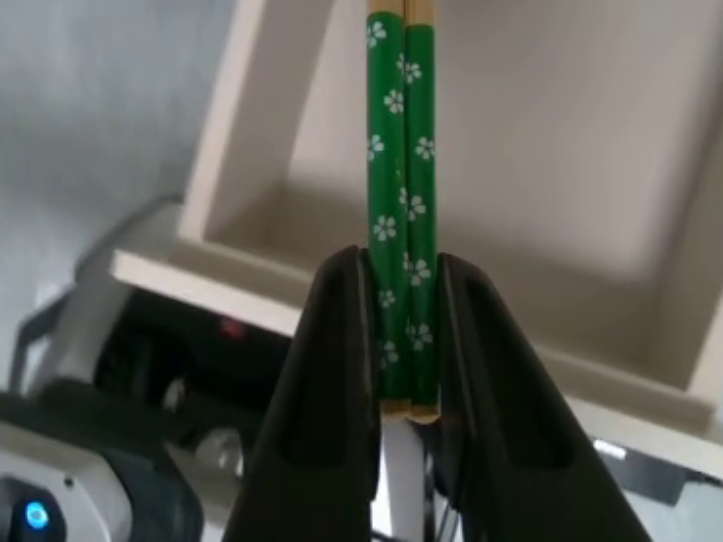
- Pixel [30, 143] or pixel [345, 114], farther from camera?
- That's pixel [30, 143].
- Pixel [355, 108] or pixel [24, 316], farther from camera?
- That's pixel [24, 316].
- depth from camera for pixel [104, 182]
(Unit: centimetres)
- Around 100.1 centimetres.
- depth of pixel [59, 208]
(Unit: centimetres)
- 101.4 centimetres or so.
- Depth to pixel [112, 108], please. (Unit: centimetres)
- That's 100.0 centimetres.
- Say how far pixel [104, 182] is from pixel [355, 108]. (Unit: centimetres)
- I get 59.2 centimetres.
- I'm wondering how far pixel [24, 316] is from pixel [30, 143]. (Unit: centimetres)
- Around 27.9 centimetres, point to point.
